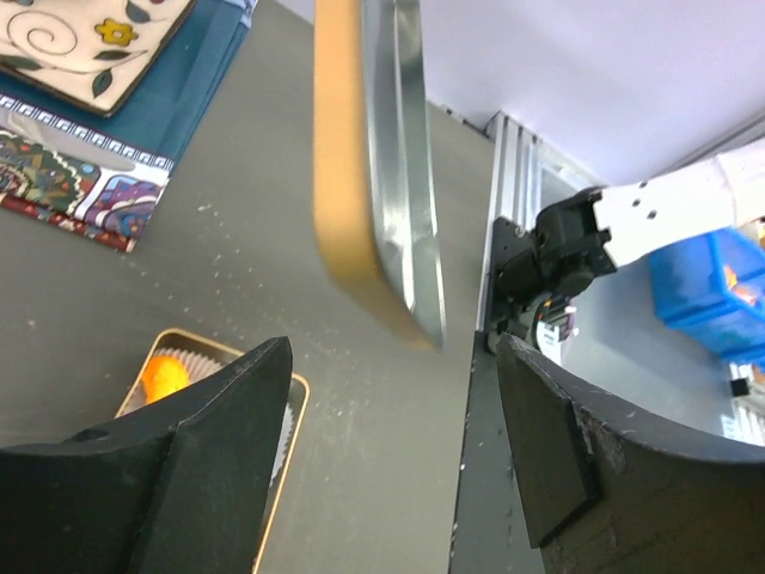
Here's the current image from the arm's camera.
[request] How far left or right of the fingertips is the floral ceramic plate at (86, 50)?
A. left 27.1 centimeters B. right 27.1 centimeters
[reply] A.
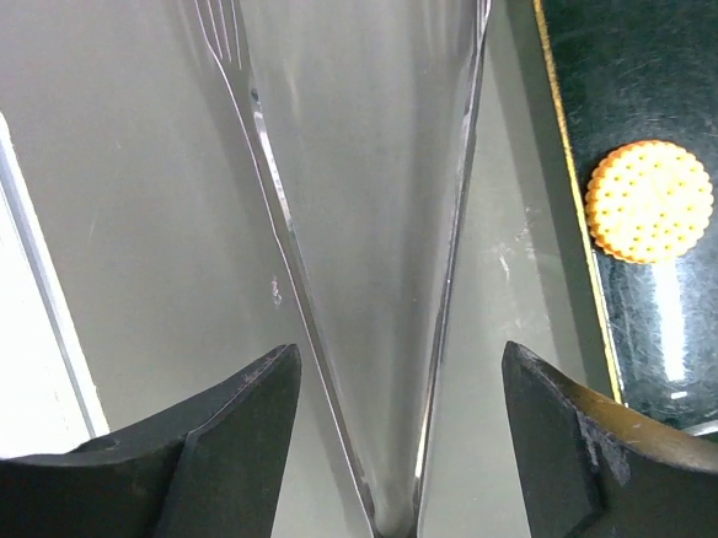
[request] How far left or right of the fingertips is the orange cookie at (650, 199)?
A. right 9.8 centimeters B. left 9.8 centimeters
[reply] A.
